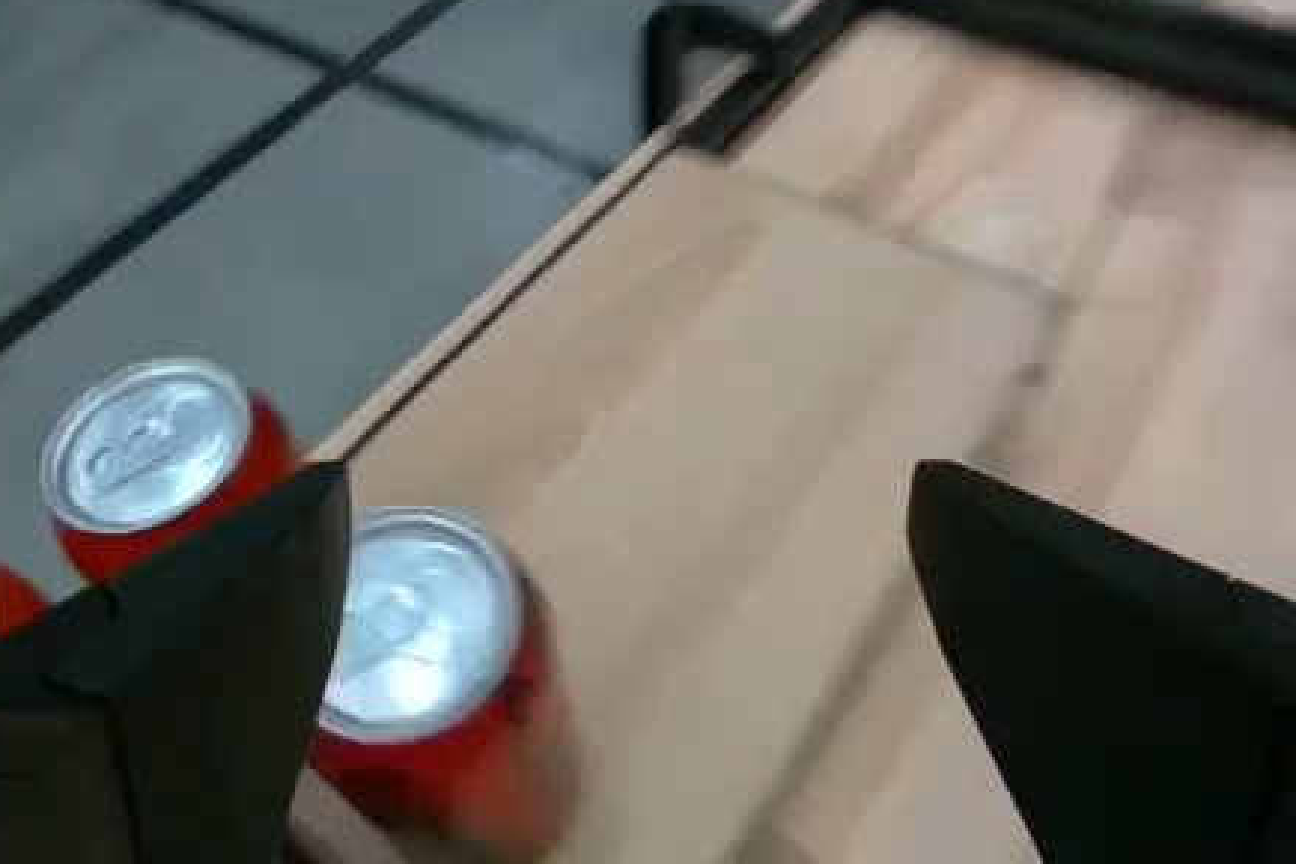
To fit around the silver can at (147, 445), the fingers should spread 5 cm.
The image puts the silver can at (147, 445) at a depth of 24 cm.
